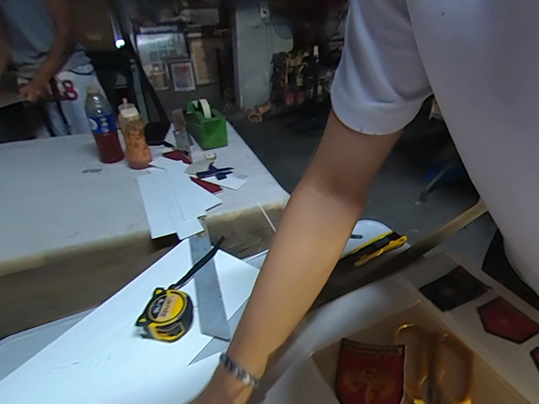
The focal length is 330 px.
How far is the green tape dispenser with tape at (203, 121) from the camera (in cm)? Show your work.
Opposite edges: (205, 98), (205, 150)
Actual size parallel to the image plane: about 15.8 cm
Size in the image = 150 - 98 = 52 px
Depth = focal length * actual size / size in the image = 330 * 15.8 / 52 = 100.3 cm
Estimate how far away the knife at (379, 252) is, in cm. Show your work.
Opposite edges: (354, 263), (407, 237)
Actual size parallel to the image plane: about 10.5 cm
Size in the image = sqrt((407 - 354)^2 + (263 - 237)^2) = 59 px
Depth = focal length * actual size / size in the image = 330 * 10.5 / 59 = 58.7 cm
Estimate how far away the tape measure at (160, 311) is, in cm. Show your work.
Opposite edges: (136, 320), (193, 320)
Actual size parallel to the image plane: about 8.1 cm
Size in the image = 193 - 136 = 57 px
Depth = focal length * actual size / size in the image = 330 * 8.1 / 57 = 46.9 cm
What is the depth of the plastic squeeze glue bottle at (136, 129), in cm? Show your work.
Opposite edges: (123, 97), (142, 169)
Actual size parallel to the image plane: about 18.6 cm
Size in the image = sqrt((142 - 123)^2 + (169 - 97)^2) = 74 px
Depth = focal length * actual size / size in the image = 330 * 18.6 / 74 = 82.9 cm
